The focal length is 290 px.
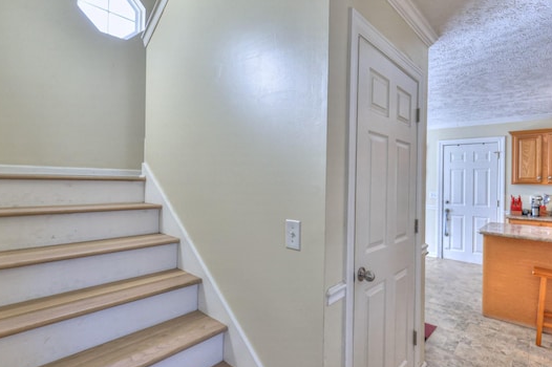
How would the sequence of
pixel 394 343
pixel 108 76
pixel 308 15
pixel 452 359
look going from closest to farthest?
pixel 308 15 → pixel 394 343 → pixel 452 359 → pixel 108 76

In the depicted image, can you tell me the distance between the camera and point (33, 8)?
244 centimetres

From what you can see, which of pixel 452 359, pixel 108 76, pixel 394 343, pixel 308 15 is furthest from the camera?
pixel 108 76

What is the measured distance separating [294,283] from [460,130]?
16.8 feet

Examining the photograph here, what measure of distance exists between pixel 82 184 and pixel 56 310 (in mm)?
946

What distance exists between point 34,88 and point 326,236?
2.71m

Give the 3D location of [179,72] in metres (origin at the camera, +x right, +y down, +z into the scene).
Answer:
(-0.65, -0.76, 2.00)

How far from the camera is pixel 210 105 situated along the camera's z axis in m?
1.73

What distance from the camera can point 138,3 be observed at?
298 cm

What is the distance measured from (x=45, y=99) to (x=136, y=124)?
2.35ft

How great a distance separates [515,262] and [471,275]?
158 centimetres

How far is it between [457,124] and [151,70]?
4937mm

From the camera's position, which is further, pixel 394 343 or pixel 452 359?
pixel 452 359

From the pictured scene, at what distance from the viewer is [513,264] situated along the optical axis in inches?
111

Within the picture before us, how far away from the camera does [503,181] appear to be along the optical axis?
452 cm

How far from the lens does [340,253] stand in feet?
4.06

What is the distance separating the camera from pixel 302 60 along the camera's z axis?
1222 mm

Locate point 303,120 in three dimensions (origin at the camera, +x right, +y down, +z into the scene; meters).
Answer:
(0.12, -0.27, 1.22)

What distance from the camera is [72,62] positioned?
2.62m

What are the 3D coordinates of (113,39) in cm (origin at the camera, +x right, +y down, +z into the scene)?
(-154, -137, 282)

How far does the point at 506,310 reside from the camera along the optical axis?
2839 millimetres

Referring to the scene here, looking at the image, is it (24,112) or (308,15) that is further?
(24,112)
